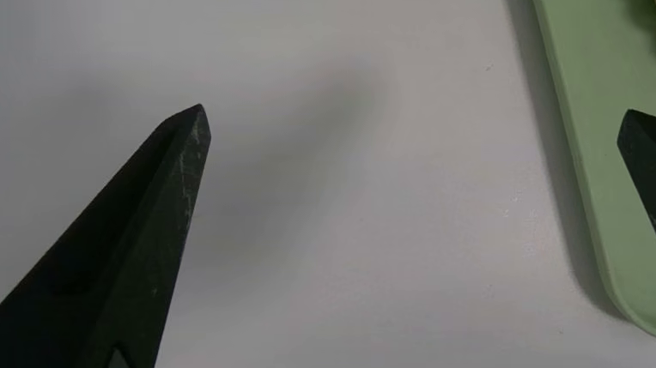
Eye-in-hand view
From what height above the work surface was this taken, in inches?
It's 8.2 in up.
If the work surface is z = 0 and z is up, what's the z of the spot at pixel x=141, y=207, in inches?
Its height is 4.6 in.
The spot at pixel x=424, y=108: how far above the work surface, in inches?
Its height is 0.0 in.
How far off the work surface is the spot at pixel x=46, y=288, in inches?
It's 5.1 in up.
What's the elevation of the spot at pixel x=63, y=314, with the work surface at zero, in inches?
It's 5.3 in up.
